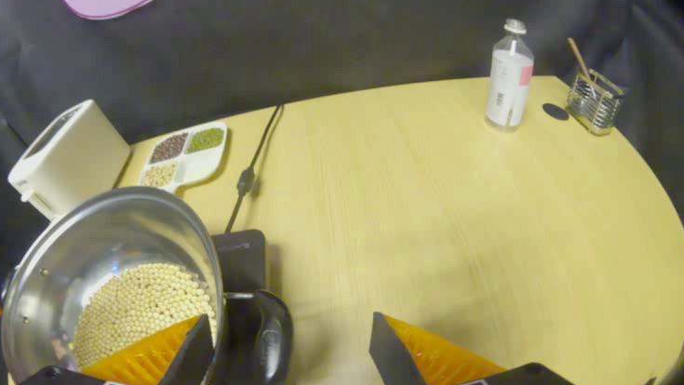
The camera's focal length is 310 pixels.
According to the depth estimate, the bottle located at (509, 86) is 34.9 cm from the camera.
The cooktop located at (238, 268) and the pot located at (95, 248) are 17.1 cm apart.
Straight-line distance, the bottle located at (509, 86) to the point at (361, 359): 41.7 cm.
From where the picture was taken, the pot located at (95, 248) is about 23.5 cm away.
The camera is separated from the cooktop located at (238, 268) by 24.9 cm.
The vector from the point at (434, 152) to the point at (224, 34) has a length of 38.0 cm.
